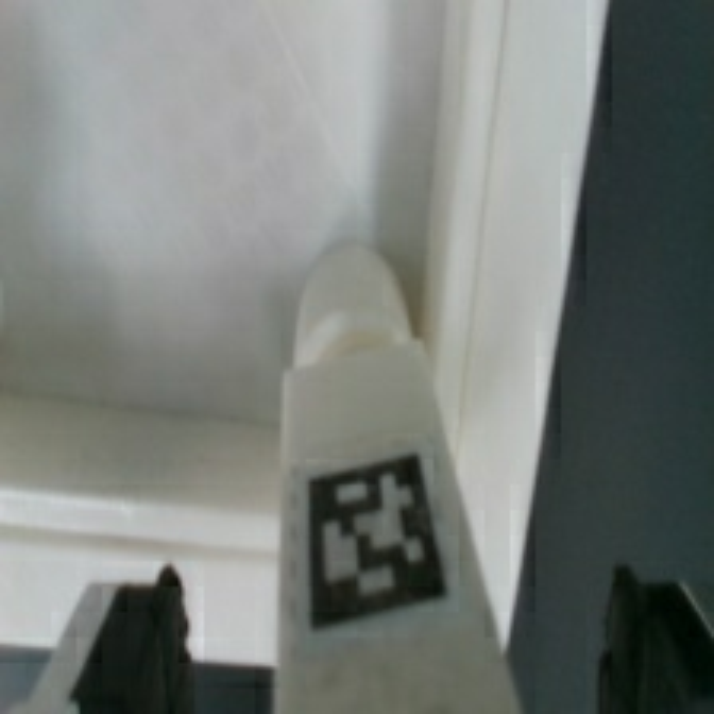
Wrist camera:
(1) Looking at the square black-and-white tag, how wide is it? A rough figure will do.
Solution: 0.02 meters
